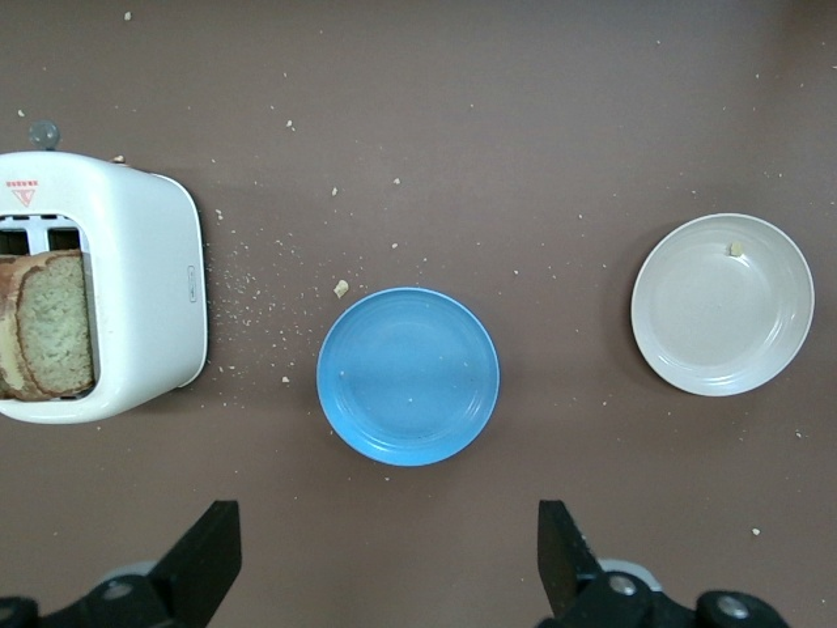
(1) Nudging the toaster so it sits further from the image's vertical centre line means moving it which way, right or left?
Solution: left
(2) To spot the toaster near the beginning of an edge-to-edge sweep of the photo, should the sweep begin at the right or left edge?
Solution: left
